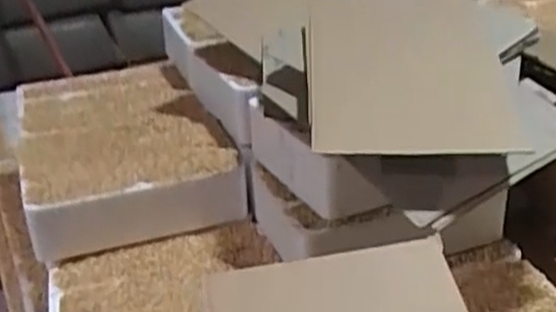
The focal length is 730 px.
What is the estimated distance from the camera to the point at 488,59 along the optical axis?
73.4cm

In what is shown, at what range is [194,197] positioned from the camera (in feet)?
2.66

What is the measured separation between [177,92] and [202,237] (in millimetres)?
254

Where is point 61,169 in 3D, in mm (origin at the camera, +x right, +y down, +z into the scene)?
(-245, 16, 838)

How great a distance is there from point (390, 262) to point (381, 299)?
31 mm

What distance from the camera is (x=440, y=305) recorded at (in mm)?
538

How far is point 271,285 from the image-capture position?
567 millimetres

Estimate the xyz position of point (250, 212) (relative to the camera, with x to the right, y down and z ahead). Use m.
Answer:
(-0.033, 0.067, 0.862)

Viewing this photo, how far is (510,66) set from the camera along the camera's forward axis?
28.26 inches

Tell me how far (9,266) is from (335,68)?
19.32 inches

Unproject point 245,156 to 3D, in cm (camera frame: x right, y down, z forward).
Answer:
(-3.8, 0.0, 86.8)

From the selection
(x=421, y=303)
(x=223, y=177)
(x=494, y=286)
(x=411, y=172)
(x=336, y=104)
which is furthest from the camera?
(x=336, y=104)

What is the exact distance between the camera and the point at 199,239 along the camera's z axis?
2.741 feet

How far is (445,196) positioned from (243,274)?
0.622ft

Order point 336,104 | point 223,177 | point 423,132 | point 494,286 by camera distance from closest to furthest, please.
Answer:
1. point 494,286
2. point 223,177
3. point 423,132
4. point 336,104

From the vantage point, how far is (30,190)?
80.4 centimetres

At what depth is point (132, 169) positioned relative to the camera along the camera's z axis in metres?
0.82

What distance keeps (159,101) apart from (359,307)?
538mm

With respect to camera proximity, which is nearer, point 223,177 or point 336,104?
point 223,177

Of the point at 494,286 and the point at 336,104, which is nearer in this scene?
the point at 494,286

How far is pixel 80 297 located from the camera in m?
0.76

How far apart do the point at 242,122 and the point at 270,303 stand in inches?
12.73

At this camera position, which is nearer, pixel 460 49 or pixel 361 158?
pixel 361 158
